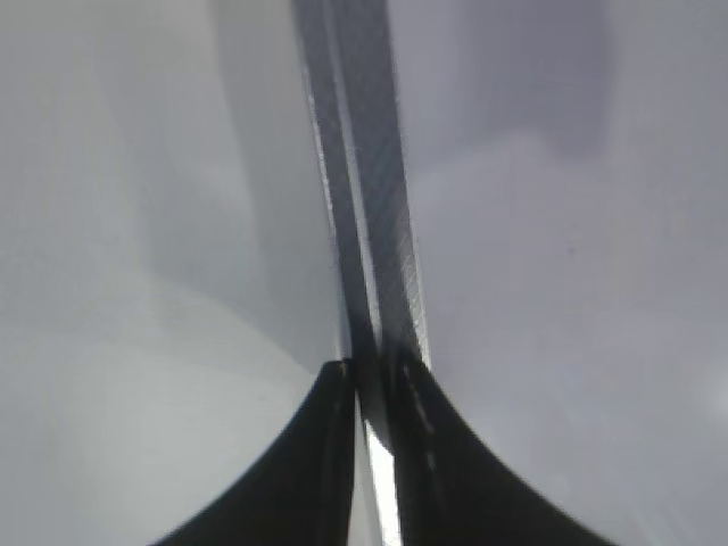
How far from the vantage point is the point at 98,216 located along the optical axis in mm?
132

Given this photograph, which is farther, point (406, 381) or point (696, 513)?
point (696, 513)

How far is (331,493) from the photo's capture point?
0.242 ft

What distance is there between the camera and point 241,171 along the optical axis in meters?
0.125

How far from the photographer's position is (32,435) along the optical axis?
15.1 cm

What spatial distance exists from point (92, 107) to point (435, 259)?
0.286 ft

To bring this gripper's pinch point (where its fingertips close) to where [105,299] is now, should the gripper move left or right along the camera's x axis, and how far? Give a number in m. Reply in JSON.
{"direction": "left", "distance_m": 0.066}

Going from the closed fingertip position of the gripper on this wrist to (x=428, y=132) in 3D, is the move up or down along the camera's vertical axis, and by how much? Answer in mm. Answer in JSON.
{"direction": "up", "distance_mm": 61}

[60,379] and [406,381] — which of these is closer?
[406,381]

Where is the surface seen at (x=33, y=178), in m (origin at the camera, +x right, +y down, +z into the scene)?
(-0.075, -0.017, 0.129)

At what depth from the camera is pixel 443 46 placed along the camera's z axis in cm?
12.9

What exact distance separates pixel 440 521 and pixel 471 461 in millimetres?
16

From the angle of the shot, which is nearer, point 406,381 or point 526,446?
point 406,381

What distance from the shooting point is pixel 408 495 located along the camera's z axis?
91 mm

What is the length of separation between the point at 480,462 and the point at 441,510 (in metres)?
0.014

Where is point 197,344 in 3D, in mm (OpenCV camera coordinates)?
(-43, 23, 144)

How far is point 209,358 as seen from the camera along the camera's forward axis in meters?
0.145

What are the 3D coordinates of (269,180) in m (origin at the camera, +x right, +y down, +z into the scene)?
(-0.021, -0.017, 0.125)

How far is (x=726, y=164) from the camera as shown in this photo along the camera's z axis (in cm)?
14.2

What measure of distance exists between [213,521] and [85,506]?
117 mm

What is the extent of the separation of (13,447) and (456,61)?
0.152 meters

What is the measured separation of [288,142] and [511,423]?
0.332 feet

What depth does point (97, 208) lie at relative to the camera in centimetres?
13.2

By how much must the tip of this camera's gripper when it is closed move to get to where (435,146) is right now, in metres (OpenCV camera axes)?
(0.015, -0.058, 0.015)

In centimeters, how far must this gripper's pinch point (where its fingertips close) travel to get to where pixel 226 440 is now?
5.6
